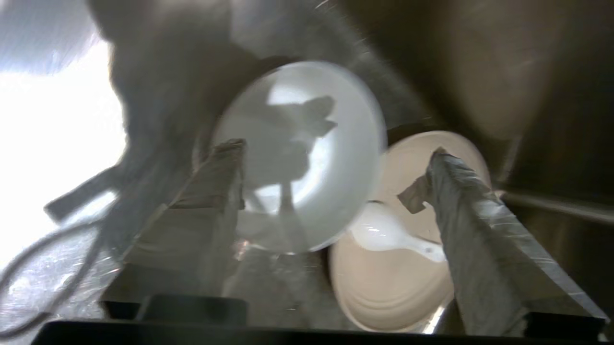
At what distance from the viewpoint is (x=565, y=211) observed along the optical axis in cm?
31.6

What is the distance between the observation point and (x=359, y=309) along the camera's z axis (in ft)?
0.85

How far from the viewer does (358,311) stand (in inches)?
10.11

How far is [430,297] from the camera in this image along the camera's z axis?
0.971 feet

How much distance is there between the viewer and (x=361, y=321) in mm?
256

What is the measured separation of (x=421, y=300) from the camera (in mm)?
290

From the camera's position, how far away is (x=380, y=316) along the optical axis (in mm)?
269
